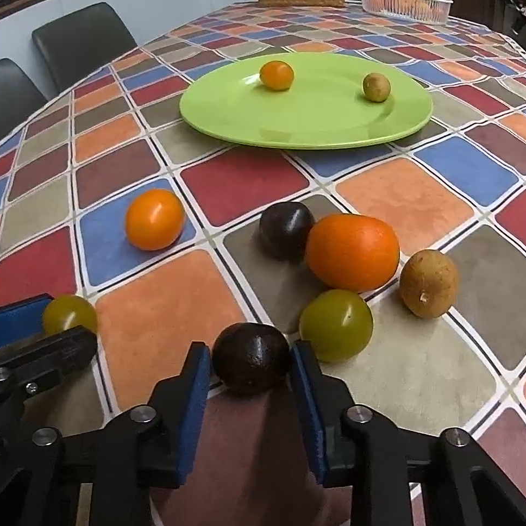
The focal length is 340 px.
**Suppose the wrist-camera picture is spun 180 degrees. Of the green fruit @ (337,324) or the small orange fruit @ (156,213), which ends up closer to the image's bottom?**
the small orange fruit

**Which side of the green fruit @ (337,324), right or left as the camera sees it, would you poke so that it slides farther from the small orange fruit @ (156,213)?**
left

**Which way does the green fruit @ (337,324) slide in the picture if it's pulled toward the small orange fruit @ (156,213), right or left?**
left

